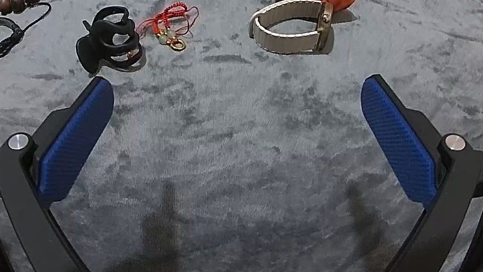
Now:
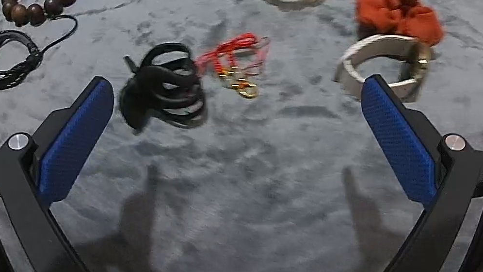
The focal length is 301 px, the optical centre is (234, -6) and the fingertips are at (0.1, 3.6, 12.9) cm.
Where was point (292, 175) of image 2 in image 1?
[207, 104]
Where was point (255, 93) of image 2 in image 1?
[183, 46]
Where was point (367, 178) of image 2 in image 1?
[272, 109]
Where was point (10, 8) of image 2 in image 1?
out of view
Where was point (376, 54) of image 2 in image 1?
[290, 16]
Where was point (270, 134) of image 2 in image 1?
[192, 75]
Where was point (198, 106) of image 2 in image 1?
[137, 53]
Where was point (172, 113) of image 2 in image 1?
[117, 60]
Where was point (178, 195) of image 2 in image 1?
[118, 117]
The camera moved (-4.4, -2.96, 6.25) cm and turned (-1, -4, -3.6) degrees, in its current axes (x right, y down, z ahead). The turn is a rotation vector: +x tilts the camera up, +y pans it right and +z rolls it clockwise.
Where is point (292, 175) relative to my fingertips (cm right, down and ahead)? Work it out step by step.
In image 1: (207, 104)
Lens distortion: too large to triangulate
Estimated depth ~ 15.0 cm
Right of the camera ~ 3.4 cm
Down from the camera ~ 10.5 cm
Offset = (right, down, depth) - fingertips = (3.4, 10.5, 15.0) - (0.1, 3.6, 12.9) = (3.3, 6.9, 2.1) cm
Would closing now pinch that exact spot? no
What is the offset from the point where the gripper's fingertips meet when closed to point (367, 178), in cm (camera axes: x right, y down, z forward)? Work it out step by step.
In image 1: (272, 109)
Lens distortion: too large to triangulate
Estimated depth ~ 14.5 cm
Right of the camera ~ 8.1 cm
Down from the camera ~ 11.1 cm
Offset = (right, down, depth) - fingertips = (8.1, 11.1, 14.5) - (0.1, 3.6, 12.9) = (8.0, 7.5, 1.6) cm
Would closing now pinch that exact spot? no
